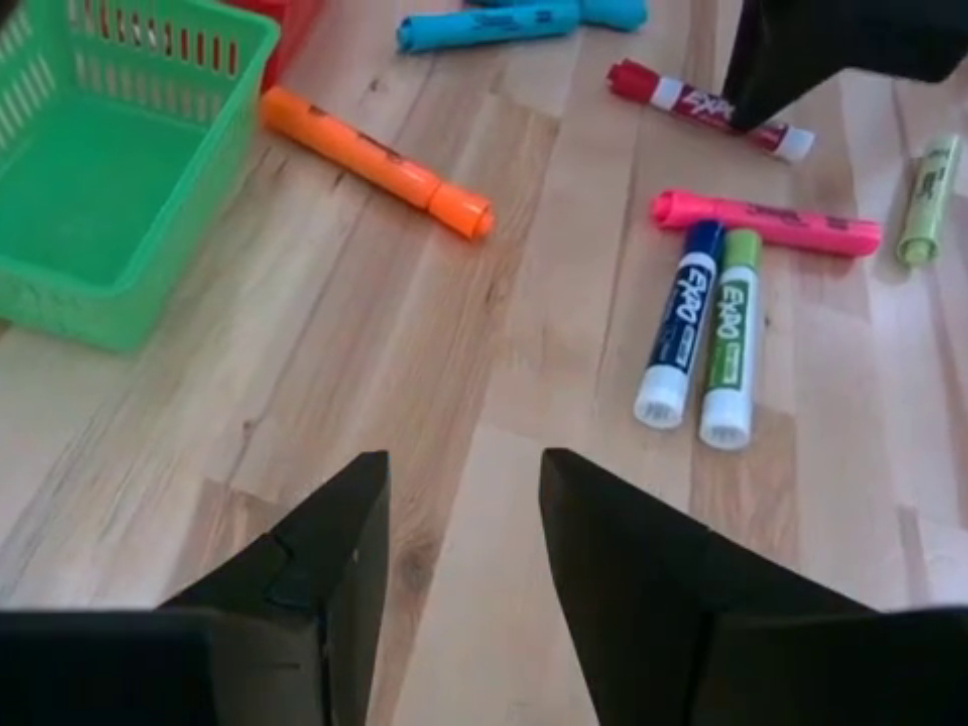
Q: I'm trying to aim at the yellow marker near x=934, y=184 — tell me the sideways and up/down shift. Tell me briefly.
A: 0.285 m right and 0.029 m up should do it.
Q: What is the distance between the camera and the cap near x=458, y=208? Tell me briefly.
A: About 0.292 m from the camera.
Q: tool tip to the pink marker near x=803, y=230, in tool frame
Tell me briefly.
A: Shift 0.187 m right, 0.009 m up and 0.235 m forward.
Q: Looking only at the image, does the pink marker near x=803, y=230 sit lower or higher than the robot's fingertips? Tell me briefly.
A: The pink marker near x=803, y=230 is higher in the image.
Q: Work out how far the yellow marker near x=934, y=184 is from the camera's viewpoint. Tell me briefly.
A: Roughly 0.366 m.
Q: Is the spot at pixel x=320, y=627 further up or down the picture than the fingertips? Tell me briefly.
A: In the picture, the spot at pixel x=320, y=627 appears further down.
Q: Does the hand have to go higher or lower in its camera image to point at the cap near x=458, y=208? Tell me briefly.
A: Up from the camera's view.
